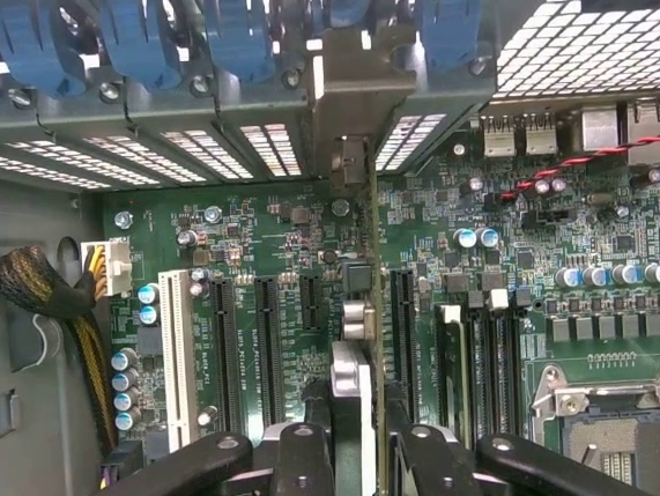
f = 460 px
**Question:** distance from camera to point [383, 120]?
**Answer:** 11.9 cm

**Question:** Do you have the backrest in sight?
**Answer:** no

